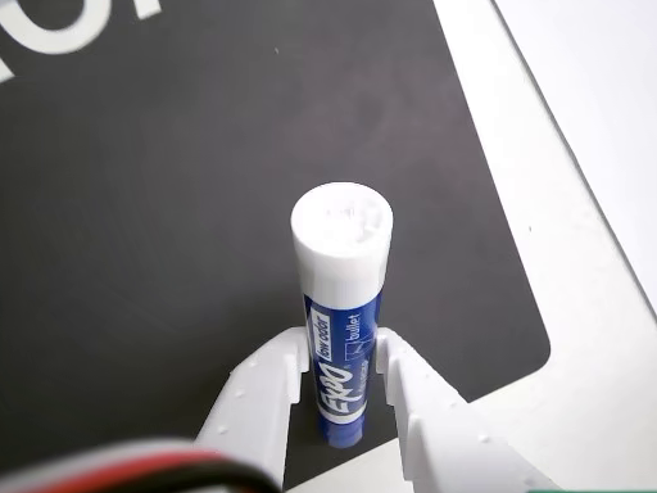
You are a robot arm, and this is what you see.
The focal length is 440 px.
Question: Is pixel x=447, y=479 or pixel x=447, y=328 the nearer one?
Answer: pixel x=447, y=479

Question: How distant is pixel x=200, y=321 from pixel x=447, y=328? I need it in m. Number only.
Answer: 0.093

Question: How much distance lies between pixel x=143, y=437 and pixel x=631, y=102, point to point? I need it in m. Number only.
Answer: 0.224

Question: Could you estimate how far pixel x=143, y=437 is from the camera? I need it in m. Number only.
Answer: 0.160

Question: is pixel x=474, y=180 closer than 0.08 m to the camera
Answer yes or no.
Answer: No

